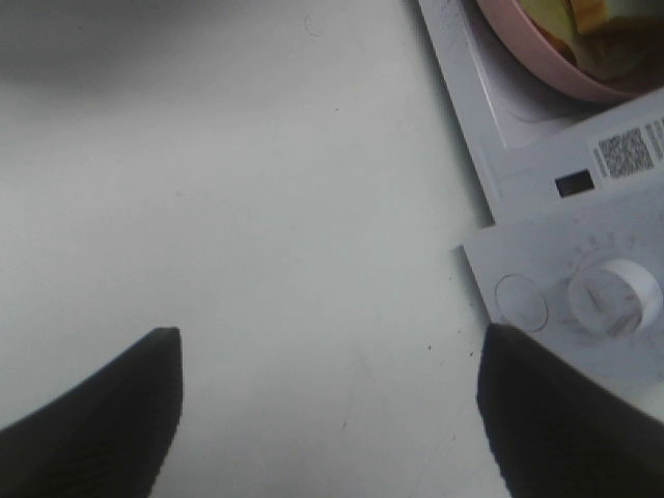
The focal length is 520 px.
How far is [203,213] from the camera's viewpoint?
0.280 meters

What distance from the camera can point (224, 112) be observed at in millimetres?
300

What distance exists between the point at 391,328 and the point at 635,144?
0.539 feet

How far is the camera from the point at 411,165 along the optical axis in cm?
35.8

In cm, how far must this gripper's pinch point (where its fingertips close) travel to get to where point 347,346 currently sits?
18.7

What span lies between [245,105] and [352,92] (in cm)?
7.8

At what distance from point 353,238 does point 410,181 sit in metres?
0.065

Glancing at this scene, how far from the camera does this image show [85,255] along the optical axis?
9.82 inches

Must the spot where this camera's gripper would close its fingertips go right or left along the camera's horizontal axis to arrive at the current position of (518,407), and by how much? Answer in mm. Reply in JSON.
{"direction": "right", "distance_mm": 36}

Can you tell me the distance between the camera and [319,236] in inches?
12.24

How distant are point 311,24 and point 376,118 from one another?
7.5 cm

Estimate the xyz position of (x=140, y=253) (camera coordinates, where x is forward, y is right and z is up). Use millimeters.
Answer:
(260, -96, -12)

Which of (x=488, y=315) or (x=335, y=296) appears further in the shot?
(x=488, y=315)

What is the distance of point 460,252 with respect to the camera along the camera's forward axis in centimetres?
36.1

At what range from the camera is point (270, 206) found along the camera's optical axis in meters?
0.300

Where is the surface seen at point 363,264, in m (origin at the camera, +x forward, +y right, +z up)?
(0.322, 0.020, -0.022)

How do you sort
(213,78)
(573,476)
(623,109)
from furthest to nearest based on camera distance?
1. (213,78)
2. (623,109)
3. (573,476)

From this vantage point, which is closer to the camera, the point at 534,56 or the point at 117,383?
the point at 117,383

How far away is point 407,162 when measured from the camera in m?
0.357

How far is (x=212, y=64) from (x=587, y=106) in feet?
0.857

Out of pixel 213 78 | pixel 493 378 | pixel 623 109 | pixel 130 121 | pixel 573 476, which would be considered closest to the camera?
pixel 573 476

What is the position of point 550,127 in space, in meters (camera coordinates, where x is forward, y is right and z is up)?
(0.357, 0.150, 0.070)

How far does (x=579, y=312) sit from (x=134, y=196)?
0.232 metres

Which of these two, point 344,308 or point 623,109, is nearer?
point 623,109

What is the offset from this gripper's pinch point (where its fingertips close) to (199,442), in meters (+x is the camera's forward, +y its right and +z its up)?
(0.133, -0.064, -0.072)

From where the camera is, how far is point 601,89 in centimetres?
32.6

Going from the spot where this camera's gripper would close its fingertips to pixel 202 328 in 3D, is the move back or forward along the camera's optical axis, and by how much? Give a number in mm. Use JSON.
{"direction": "forward", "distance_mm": 146}
